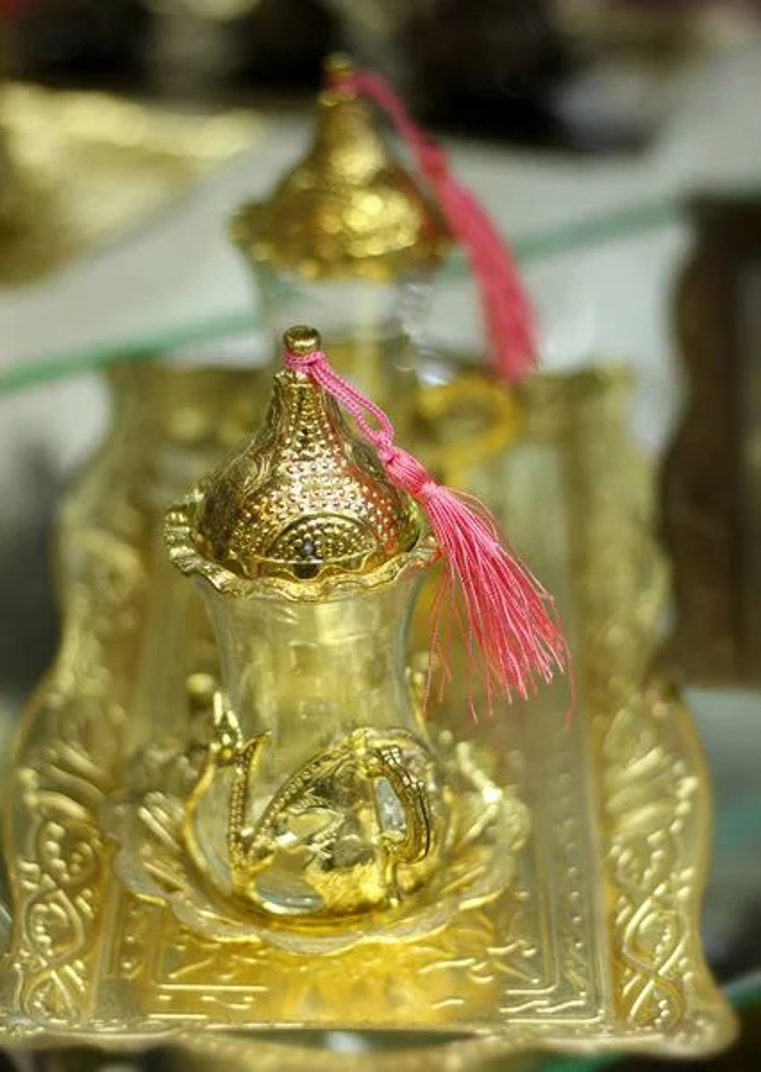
| estimated 3D distance, the dome-shaped lid in background at <343, 202> to the domed gold lid at <299, 504> (mm) | 233 |
| the pink cord at <470, 565> major axis length (mm) | 103 |
| width of the pink cord at <470, 565> (mm) | 27 |
| breadth of the domed gold lid at <299, 504> (mm) | 66 |
| the dome-shaped lid in background at <343, 202> real width (mm) | 72 |
| camera depth of the dome-shaped lid in background at <343, 202> (mm) | 826 |
| the domed gold lid at <299, 504> distance to camera (mm) | 617 |
